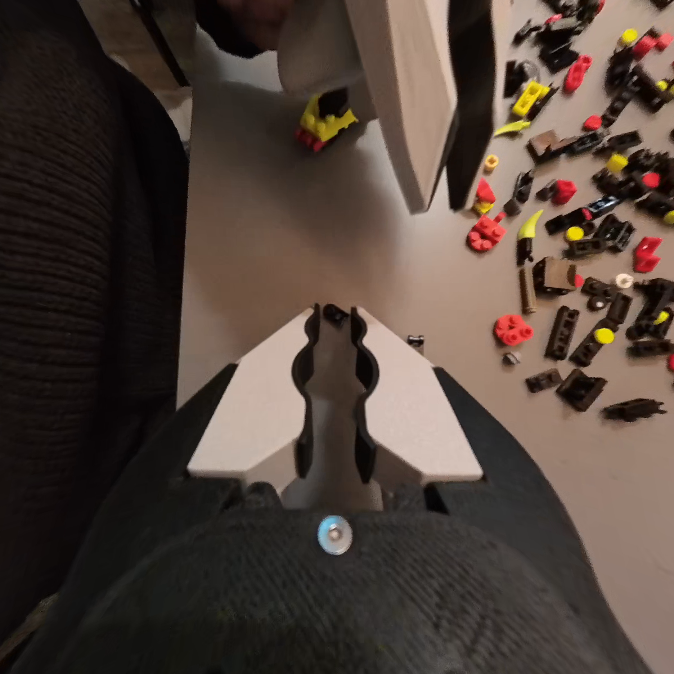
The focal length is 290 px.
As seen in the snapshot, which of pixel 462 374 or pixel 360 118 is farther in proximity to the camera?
pixel 462 374

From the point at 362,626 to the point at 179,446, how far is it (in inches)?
2.03

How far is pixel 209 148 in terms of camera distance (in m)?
0.174

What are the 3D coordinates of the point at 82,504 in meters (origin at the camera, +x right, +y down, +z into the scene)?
(-0.121, 0.080, 0.139)

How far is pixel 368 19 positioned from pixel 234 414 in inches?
3.98

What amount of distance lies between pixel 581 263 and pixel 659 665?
197mm

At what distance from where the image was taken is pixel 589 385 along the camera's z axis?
0.481ft

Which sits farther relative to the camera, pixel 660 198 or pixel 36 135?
pixel 660 198

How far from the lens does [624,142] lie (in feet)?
0.538

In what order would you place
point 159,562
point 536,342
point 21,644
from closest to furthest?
point 159,562 → point 536,342 → point 21,644

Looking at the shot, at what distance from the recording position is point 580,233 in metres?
0.161

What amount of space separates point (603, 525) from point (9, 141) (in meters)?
0.305

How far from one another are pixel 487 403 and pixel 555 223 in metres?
0.109

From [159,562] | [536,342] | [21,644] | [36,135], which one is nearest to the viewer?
[159,562]

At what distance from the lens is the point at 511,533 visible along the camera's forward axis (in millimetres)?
54

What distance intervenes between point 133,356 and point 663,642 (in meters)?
0.289

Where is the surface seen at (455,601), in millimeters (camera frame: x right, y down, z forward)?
(17, 39, 43)

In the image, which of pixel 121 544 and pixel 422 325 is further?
pixel 422 325

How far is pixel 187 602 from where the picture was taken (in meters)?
0.043

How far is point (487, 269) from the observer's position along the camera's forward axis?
0.163m

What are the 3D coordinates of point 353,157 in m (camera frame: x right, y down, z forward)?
(0.010, -0.107, 0.173)

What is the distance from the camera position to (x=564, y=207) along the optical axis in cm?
16.7

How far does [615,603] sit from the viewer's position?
0.141 m
